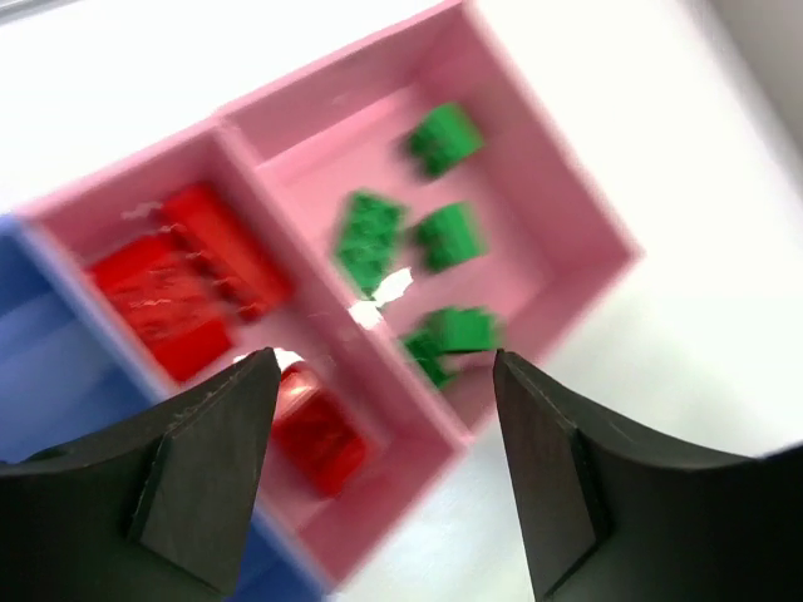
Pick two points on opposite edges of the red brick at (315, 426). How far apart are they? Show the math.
Actual size ≈ 3.4 cm
Endpoints: (282, 455), (340, 406)
Apparent size = √((340 - 282)² + (455 - 406)²) = 76 px
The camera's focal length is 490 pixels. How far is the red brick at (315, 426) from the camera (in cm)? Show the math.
Distance from the camera = focal length × actual size / apparent size = 490 × 3.4 / 76 = 21.9 cm
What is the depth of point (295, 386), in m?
0.227
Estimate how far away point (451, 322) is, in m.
0.254
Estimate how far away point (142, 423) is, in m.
0.091
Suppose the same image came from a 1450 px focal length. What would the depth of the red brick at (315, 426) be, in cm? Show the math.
Distance from the camera = focal length × actual size / apparent size = 1450 × 3.4 / 76 = 64.9 cm
